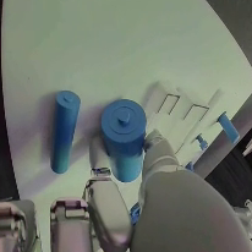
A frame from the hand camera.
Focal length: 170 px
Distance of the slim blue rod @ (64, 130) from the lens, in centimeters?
9.2 centimetres

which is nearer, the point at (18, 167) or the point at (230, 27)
The point at (18, 167)

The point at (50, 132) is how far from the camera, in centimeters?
10.6 centimetres

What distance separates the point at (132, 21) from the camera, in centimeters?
9.2 centimetres

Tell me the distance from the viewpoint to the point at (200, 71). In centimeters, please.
15.3 centimetres

